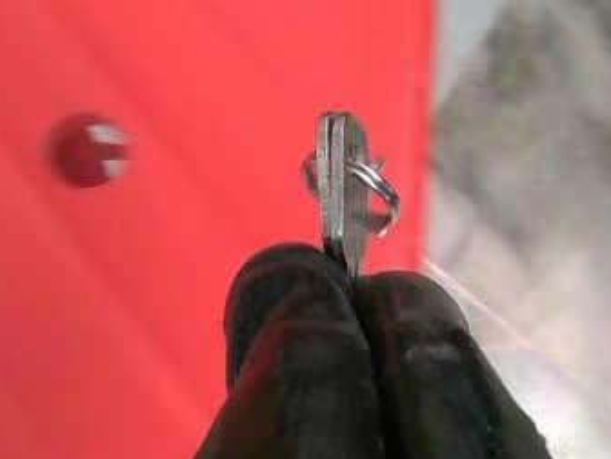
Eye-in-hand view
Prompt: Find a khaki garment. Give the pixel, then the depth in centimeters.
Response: not visible

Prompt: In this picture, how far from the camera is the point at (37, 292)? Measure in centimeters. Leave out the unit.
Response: 26.1

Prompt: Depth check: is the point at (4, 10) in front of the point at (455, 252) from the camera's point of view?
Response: yes

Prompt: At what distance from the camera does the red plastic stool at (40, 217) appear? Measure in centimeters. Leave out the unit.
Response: 27.2

